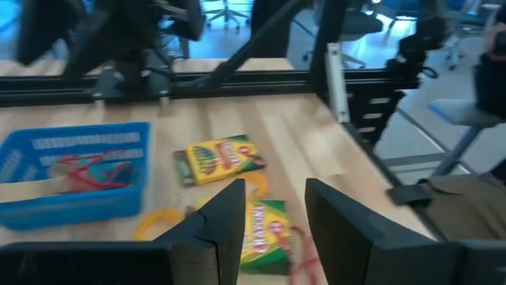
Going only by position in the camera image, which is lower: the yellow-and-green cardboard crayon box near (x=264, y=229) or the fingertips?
The yellow-and-green cardboard crayon box near (x=264, y=229).
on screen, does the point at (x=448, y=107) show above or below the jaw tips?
Above.
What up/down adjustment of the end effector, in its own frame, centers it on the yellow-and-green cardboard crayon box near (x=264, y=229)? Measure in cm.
Down 11.4 centimeters.
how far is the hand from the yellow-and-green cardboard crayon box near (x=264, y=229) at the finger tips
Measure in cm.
16.3 centimeters.
